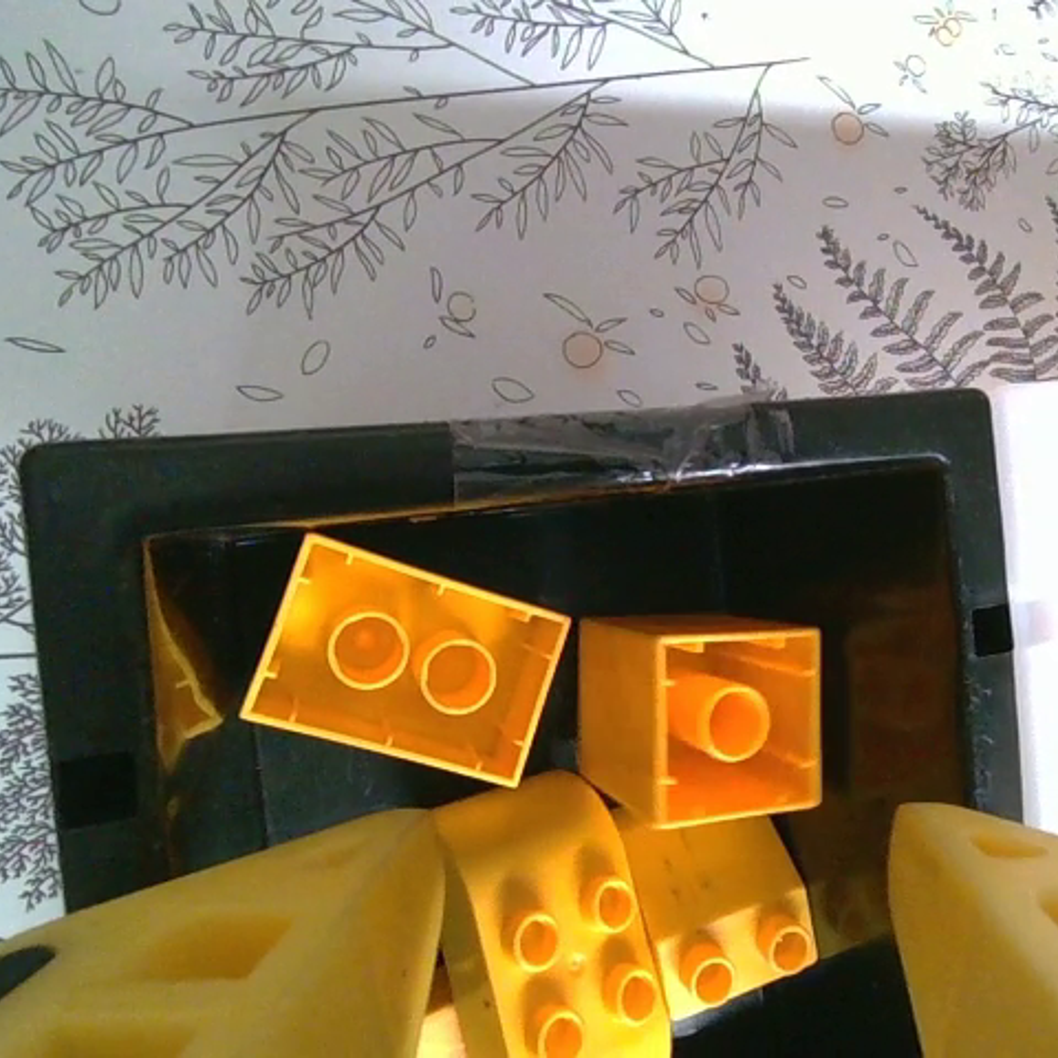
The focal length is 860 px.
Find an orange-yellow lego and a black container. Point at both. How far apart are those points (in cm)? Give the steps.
Orange-yellow lego: at (395, 660), depth ≈ 14.2 cm
Black container: at (843, 516), depth ≈ 14.7 cm
Offset across the image ≈ 7.9 cm
Depth offset = 14.7 − 14.2 = 0.5 cm
Distance = √(offset across the image² + depth offset²) = √(7.9² + 0.5²) = 7.9 cm
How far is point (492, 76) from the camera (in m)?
0.178
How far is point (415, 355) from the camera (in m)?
0.172
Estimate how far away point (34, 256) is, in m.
0.150
